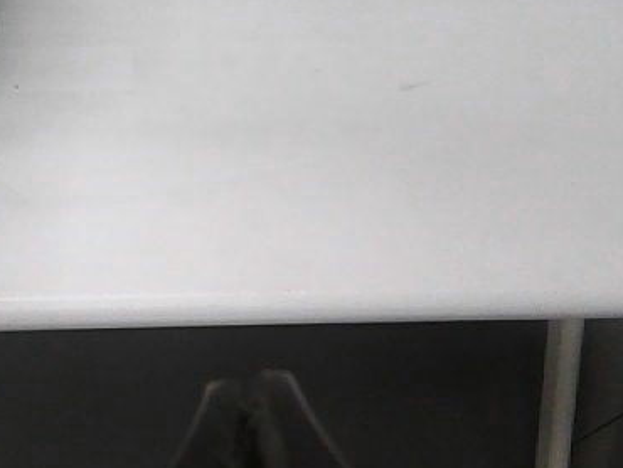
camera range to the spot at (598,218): 42 cm
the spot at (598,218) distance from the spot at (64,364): 73 cm
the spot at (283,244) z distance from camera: 40 cm
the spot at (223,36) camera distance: 45 cm
